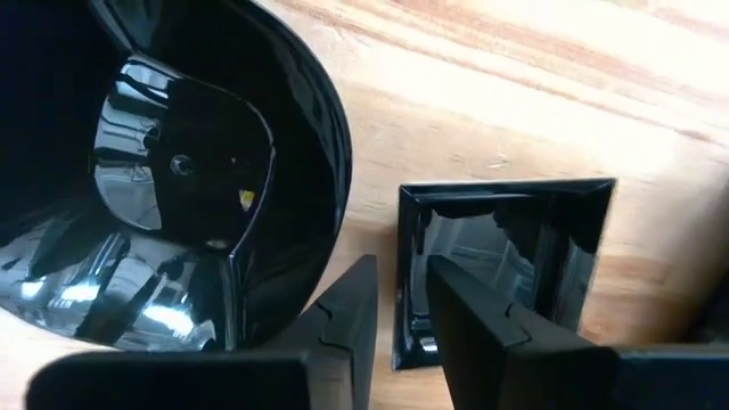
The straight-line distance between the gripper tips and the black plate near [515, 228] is 42 millimetres.
